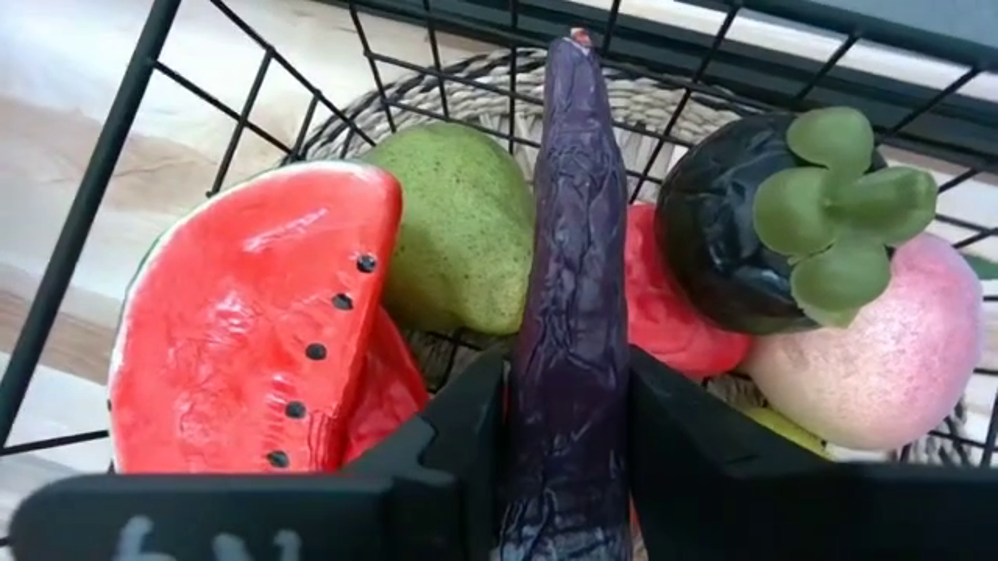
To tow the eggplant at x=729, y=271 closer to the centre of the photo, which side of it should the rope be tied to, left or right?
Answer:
left
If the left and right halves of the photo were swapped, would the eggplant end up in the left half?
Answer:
yes
